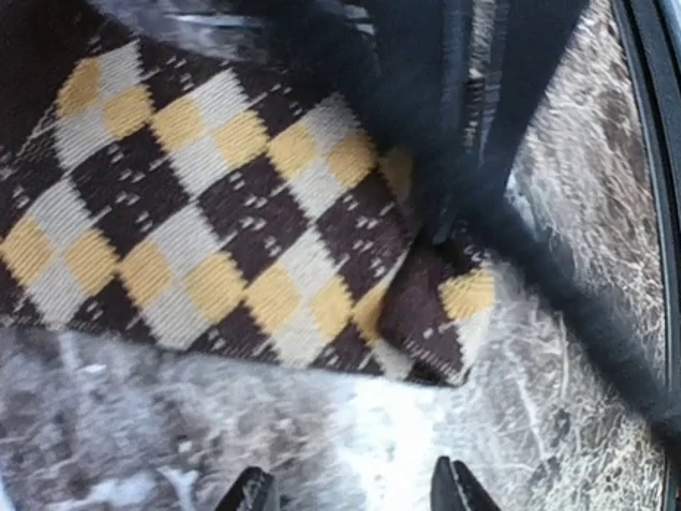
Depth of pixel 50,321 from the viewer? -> Around 10.6 cm.
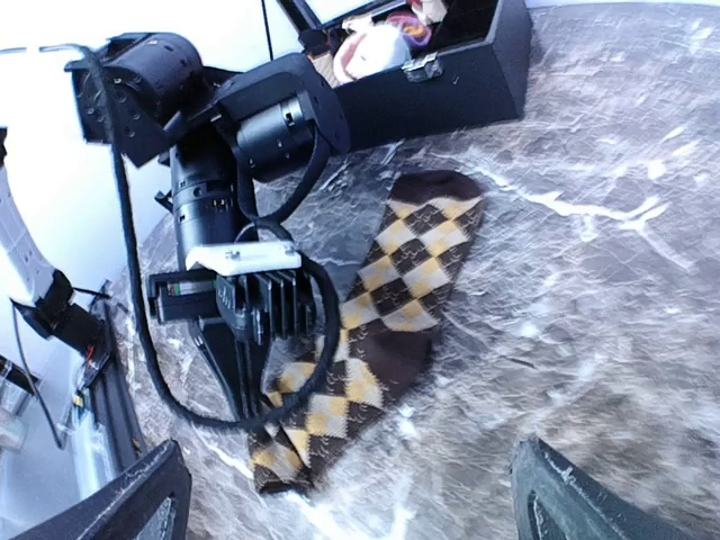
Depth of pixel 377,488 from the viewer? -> Around 17.4 cm.
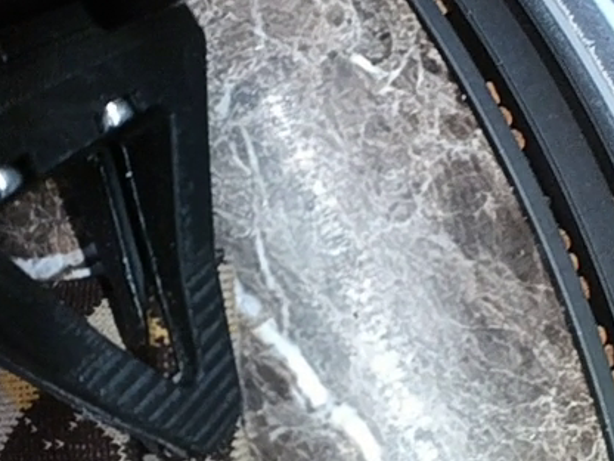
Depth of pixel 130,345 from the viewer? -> Around 10.2 cm.
